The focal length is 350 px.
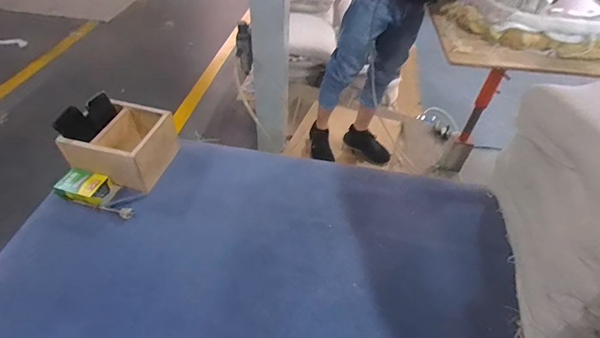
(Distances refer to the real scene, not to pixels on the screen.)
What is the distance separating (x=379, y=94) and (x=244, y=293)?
3.520 ft

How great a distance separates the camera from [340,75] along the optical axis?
4.684 feet

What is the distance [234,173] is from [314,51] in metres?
1.391

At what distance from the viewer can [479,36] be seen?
3.575ft

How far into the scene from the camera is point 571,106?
24.69 inches

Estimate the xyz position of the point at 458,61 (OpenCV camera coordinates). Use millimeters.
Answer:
(445, -301, 990)

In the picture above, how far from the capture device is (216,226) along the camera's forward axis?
35.20 inches

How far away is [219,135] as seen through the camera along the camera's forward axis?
236.3cm

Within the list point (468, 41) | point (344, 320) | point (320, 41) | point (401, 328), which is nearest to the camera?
point (344, 320)

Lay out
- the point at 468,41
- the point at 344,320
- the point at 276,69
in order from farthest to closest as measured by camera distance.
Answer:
the point at 276,69 → the point at 468,41 → the point at 344,320

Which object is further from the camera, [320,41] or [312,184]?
[320,41]

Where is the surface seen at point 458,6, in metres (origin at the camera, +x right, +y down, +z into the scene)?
(0.503, -0.518, 1.124)

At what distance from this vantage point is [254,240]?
88.3 cm

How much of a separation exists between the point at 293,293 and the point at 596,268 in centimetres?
54.4

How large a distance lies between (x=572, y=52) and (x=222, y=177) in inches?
41.33

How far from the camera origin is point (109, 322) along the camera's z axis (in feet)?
2.399

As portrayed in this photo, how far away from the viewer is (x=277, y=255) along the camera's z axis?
0.853 m

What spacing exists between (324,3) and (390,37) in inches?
49.55

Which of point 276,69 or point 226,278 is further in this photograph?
point 276,69

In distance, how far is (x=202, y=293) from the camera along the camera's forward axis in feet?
2.525

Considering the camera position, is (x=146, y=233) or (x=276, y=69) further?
(x=276, y=69)

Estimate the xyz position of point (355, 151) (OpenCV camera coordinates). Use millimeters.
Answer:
(280, -87, 1791)

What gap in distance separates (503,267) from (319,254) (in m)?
0.440
